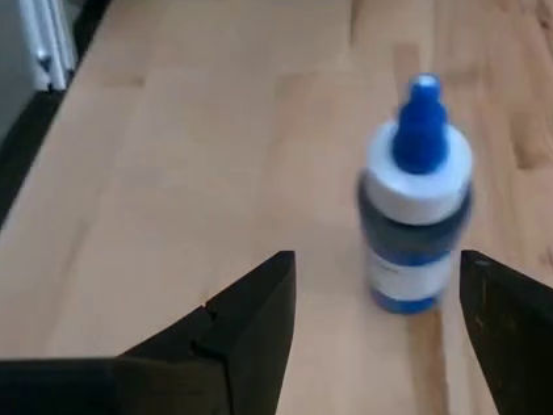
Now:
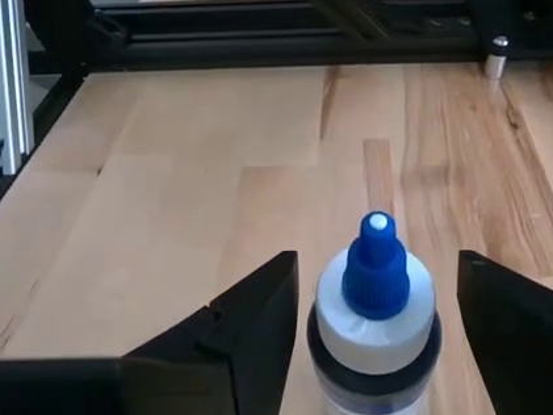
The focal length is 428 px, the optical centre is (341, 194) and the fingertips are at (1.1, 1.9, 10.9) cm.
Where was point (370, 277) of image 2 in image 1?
[416, 137]
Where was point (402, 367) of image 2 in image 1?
[437, 220]
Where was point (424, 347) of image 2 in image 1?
[457, 204]
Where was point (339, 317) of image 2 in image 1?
[387, 172]
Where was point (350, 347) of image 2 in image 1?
[394, 197]
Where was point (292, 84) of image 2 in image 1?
out of view
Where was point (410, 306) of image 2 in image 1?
[447, 166]
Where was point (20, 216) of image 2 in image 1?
[71, 129]
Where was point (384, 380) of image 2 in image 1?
[420, 231]
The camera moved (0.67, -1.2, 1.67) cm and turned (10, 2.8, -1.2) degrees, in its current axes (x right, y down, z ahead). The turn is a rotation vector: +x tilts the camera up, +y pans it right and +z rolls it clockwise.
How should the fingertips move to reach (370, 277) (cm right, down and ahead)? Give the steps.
Same point in image 1: (416, 137)
Lens distortion: small
With the camera's turn undone = (416, 137) rotated by (-10, -2.8, 1.2) degrees = (394, 214)
Shift in y = 214 - 277 = -63 px
Pixels from centre = 214 - 194 = 20 px
Depth = (focal length × move down - pixels from centre × move ahead) / shift = (428 × (-1.2) - 20 × 1.67) / (-63) = (-513.6 - 33.4) / (-63) = -547 / (-63) = 8.7 cm
Right of the camera = (x - centre x) × depth / focal length = (370 - 341) × 8.7 / 428 = 0.6 cm
Down from the camera = (y - centre y) × depth / focal length = (277 - 194) × 8.7 / 428 = 1.7 cm
Offset = (right, down, depth) - fingertips = (0.6, 1.7, 8.7) - (1.1, 1.9, 10.9) = (-0.5, -0.2, -2.2) cm
Would closing now pinch that exact spot? yes
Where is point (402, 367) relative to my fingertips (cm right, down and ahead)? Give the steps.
Same point in image 1: (437, 220)
Lens distortion: small
With the camera's turn undone = (437, 220) rotated by (-10, -2.8, 1.2) degrees = (416, 298)
Shift in y = 298 - 367 = -69 px
Pixels from centre = 298 - 194 = 104 px
Depth = (focal length × move down - pixels from centre × move ahead) / shift = (428 × (-1.2) - 104 × 1.67) / (-69) = (-513.6 - 173.68) / (-69) = -687.28 / (-69) = 10.0 cm
Right of the camera = (x - centre x) × depth / focal length = (402 - 341) × 10.0 / 428 = 1.4 cm
Down from the camera = (y - centre y) × depth / focal length = (367 - 194) × 10.0 / 428 = 4.0 cm
Offset = (right, down, depth) - fingertips = (1.4, 4.0, 10.0) - (1.1, 1.9, 10.9) = (0.3, 2.1, -0.9) cm
Would closing now pinch that exact spot? maybe
